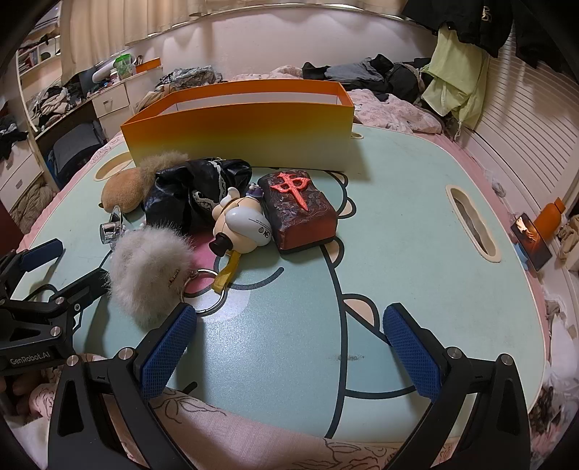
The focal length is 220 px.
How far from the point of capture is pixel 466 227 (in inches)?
6.02

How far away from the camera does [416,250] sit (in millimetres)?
139

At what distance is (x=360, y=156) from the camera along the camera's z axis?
0.724 ft

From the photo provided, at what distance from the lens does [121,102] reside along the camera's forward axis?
2.876ft

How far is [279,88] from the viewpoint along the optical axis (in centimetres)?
23.4

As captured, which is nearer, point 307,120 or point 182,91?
point 307,120

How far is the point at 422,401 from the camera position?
0.076m

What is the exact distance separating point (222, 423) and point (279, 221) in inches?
4.22

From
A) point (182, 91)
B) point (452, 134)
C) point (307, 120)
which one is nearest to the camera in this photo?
point (307, 120)

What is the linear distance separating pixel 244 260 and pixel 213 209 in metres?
0.038

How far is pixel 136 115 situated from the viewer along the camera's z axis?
180mm

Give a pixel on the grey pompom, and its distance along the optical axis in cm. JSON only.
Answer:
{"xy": [148, 268], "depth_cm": 9.6}

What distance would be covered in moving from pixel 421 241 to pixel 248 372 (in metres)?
0.142

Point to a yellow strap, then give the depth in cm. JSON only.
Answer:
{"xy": [226, 273], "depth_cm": 12.5}

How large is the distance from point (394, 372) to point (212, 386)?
90mm

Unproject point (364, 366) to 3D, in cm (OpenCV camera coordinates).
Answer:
(3.8, 6.1, 9.3)

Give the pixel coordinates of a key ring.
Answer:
[206,293]

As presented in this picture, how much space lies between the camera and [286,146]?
0.593 feet

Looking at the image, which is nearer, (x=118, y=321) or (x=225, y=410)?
(x=225, y=410)

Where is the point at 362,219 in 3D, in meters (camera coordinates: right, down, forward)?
(0.055, -0.017, 0.158)
